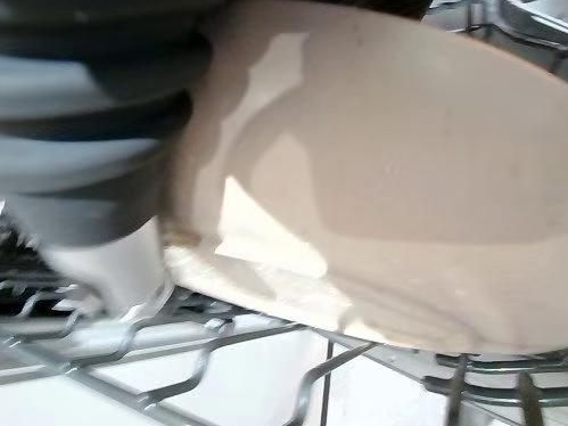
The camera depth at the spot at pixel (116, 81) is 0.058m.
The camera depth at the spot at pixel (433, 196) is 0.091m.
The spot at pixel (401, 140) sits 0.087m from the camera.
The camera's distance to the spot at pixel (265, 109) is greater than its distance to the spot at pixel (125, 17) by 0.031m.
